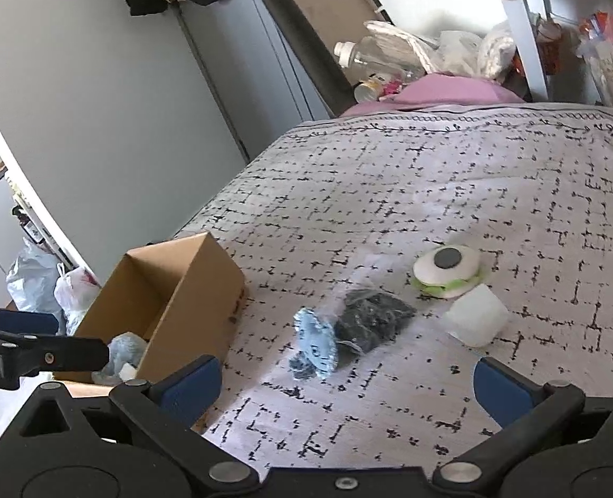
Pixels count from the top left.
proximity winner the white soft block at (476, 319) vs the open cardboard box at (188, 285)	The white soft block.
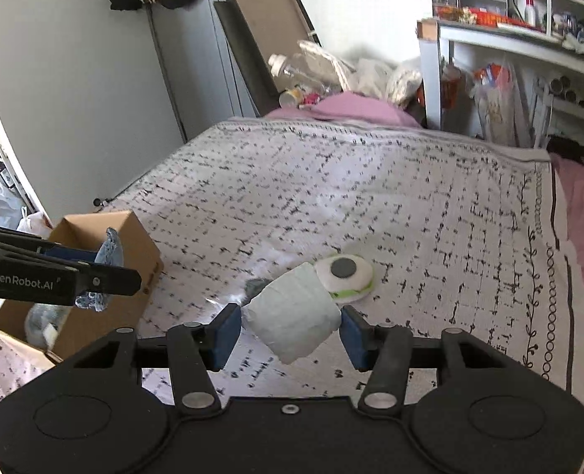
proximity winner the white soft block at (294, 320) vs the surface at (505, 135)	The white soft block at (294, 320).
